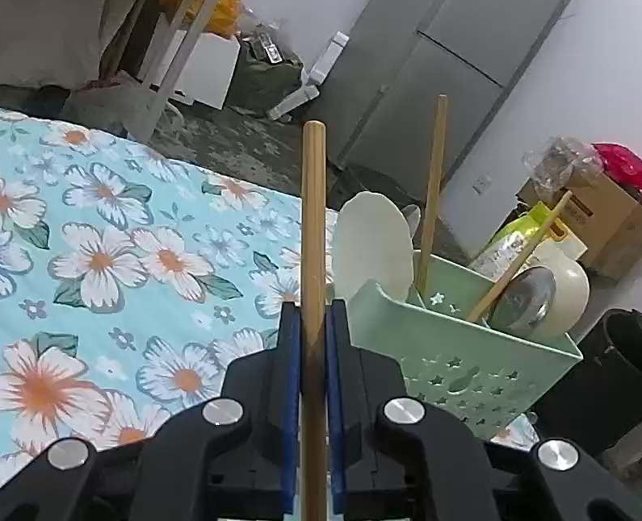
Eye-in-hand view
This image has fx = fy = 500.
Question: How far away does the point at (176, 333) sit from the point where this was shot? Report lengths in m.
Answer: 0.317m

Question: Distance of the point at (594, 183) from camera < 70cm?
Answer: no

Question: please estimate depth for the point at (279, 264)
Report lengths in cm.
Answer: 44.5cm

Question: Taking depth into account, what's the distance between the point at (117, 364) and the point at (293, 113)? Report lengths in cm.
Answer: 239.9cm

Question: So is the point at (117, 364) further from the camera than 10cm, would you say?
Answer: yes

